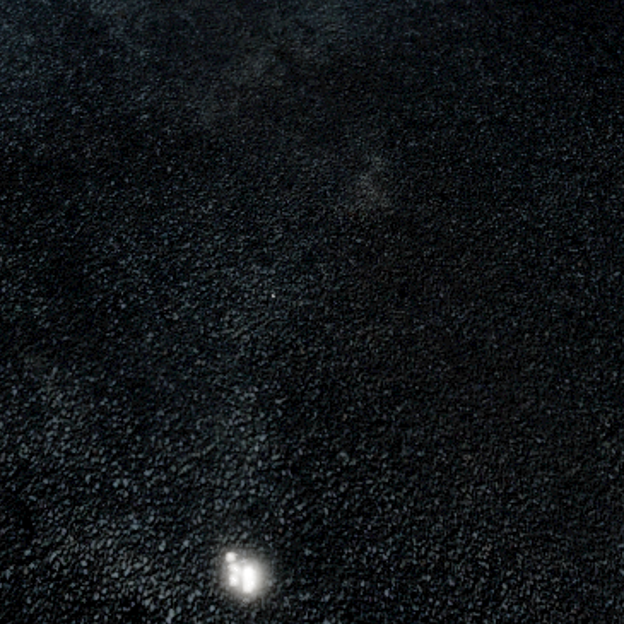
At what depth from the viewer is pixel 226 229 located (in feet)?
5.20

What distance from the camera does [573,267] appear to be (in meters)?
1.65

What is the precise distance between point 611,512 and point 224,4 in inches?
83.6

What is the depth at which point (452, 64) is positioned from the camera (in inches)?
80.9

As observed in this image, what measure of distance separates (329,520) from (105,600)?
0.49 m

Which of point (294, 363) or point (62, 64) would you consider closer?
point (294, 363)

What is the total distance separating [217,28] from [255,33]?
0.14 m

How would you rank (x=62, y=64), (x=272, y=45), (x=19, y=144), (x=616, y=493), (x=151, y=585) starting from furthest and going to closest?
(x=272, y=45), (x=62, y=64), (x=19, y=144), (x=616, y=493), (x=151, y=585)

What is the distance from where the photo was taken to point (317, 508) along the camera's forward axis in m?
1.25

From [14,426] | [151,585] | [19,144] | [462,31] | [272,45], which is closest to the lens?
[151,585]

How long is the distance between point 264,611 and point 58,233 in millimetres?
1109

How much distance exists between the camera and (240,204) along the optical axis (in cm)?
164

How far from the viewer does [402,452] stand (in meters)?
1.33

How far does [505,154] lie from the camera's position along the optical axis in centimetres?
185

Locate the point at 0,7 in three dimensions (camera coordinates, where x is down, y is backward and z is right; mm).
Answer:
(-1151, -1964, -1177)

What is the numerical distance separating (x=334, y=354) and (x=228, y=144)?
799mm

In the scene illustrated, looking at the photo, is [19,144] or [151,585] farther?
[19,144]

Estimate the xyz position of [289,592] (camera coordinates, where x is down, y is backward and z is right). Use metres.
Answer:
(0.58, -1.16, -0.05)

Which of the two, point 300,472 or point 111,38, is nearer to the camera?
point 300,472

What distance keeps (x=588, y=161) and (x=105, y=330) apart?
1.64 metres

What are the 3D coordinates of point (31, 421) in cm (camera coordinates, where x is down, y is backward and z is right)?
(26, -127, -66)

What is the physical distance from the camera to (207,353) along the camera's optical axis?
1.40 metres

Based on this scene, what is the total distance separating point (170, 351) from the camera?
139 cm
